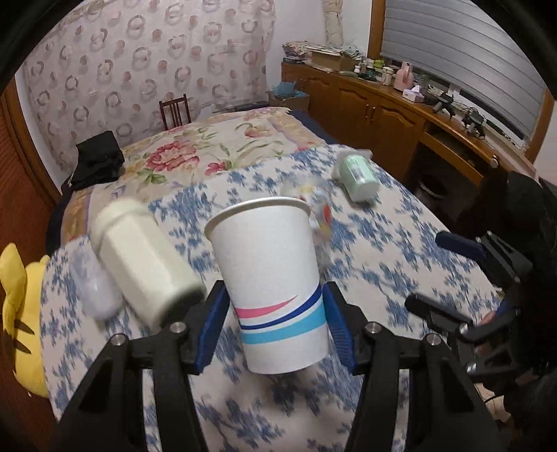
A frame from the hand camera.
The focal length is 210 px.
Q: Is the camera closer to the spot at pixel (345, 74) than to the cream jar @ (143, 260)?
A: No
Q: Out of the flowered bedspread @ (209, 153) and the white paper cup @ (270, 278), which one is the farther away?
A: The flowered bedspread
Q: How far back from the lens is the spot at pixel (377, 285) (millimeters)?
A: 222 millimeters
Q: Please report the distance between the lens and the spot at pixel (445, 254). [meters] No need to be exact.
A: 0.25 meters
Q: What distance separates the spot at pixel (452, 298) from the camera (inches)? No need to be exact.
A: 8 inches
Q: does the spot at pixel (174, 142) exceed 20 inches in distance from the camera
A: Yes
